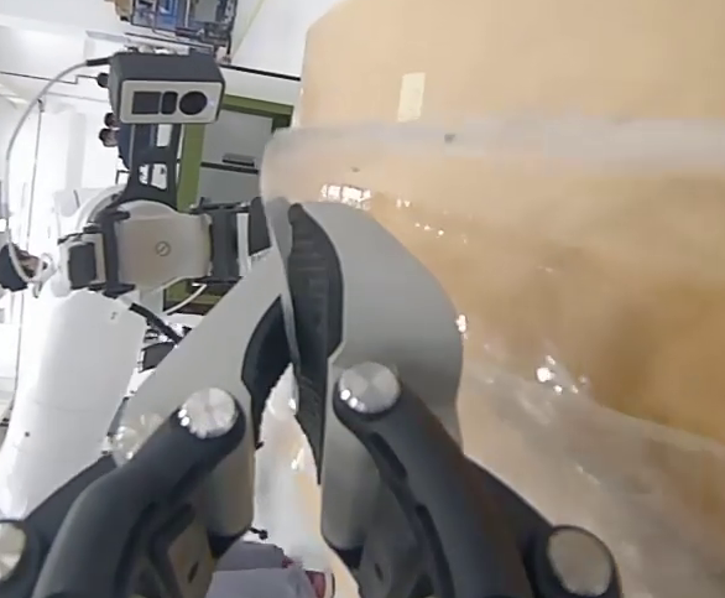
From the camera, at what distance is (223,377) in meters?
0.094

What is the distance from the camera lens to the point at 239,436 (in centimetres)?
8.3

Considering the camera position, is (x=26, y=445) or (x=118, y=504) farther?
(x=26, y=445)

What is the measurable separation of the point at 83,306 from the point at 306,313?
0.356 meters

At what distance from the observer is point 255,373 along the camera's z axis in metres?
0.096

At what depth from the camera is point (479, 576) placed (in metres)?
0.068

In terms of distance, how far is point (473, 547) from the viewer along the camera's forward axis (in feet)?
0.232

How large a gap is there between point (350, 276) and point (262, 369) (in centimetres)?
2.2

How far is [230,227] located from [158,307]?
9.0 centimetres

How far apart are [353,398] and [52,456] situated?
1.483 ft

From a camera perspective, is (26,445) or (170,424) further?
(26,445)

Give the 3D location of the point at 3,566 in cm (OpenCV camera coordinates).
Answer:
(-4.2, 3.2, 6.6)

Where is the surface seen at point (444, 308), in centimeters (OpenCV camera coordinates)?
(1.3, 0.2, 10.2)

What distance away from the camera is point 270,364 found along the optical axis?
10.5 cm

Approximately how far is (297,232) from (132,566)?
65 mm

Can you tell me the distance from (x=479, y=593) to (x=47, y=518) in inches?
2.16

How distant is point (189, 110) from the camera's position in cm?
34.5

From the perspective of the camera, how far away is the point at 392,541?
0.283 ft

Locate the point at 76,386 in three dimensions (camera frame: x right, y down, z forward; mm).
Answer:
(-220, 68, 436)

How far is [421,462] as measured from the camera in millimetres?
80
